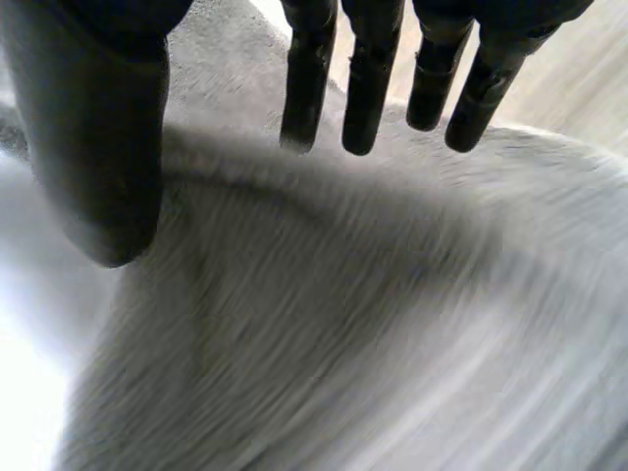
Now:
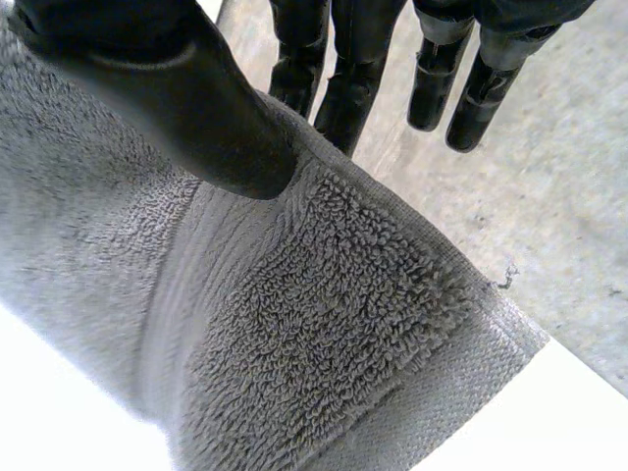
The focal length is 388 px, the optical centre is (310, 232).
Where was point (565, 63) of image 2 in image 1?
out of view
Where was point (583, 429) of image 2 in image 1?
out of view
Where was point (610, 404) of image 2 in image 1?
out of view
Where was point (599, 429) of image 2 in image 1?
out of view
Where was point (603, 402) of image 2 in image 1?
out of view
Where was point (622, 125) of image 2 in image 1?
out of view
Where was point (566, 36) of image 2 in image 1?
out of view
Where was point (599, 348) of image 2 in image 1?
out of view
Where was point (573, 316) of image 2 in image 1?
out of view
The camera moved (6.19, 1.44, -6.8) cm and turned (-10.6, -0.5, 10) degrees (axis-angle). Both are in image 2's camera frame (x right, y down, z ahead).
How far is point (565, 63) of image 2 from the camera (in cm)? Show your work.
In image 1: out of view, so can't triangulate
Depth ≈ 52.9 cm
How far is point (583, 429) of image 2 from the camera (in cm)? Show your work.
In image 1: out of view, so can't triangulate
Depth ≈ 45.1 cm
